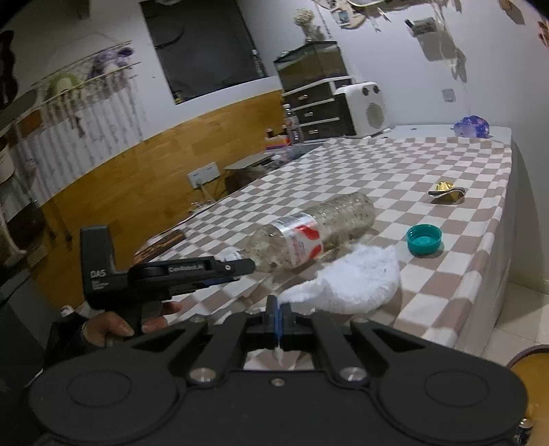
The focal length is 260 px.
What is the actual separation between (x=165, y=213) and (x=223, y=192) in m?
0.351

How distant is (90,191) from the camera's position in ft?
3.303

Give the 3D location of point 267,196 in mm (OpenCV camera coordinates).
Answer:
(-36, -117, 709)

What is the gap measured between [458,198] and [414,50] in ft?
2.822

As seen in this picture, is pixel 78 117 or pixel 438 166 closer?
pixel 438 166

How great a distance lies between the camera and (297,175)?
2.635 feet

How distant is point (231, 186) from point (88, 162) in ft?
2.723

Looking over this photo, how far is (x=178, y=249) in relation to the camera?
597 mm

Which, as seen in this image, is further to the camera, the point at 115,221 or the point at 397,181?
the point at 115,221

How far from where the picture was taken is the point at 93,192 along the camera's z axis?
1016mm

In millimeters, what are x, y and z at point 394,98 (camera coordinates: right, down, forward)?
(535, -654, 983)

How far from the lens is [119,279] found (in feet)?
0.651

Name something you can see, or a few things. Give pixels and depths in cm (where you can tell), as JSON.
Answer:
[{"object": "white heater", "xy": [364, 108], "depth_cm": 89.2}, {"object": "gold wrapper", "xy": [446, 193], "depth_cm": 36.5}, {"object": "blue-purple wrapper", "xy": [472, 126], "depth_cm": 57.2}, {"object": "teal bottle cap", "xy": [424, 239], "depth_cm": 31.1}, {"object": "white crumpled tissue", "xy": [350, 281]}]

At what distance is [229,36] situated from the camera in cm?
127.6

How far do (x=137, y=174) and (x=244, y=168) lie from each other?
0.560 meters

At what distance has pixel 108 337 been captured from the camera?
0.650 feet

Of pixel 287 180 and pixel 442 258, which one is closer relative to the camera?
pixel 442 258

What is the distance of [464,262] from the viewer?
0.819 ft
